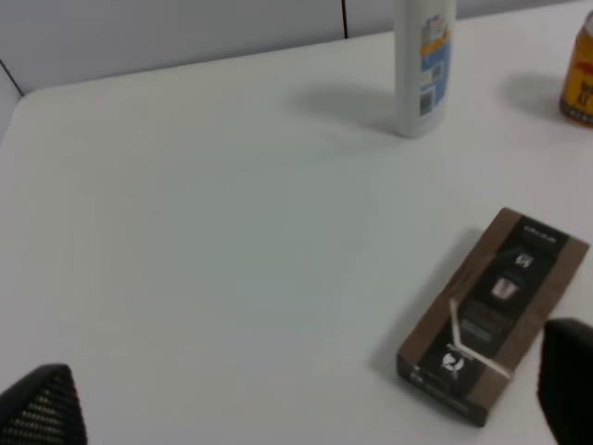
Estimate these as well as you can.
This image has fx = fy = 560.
In camera coordinates, point (288, 308) has a depth of 455 mm.
In camera coordinates, point (50, 70) has a depth of 677 mm.
In camera coordinates, point (44, 306) has a depth of 486 mm.
In camera coordinates, point (557, 266) has a depth of 421 mm.
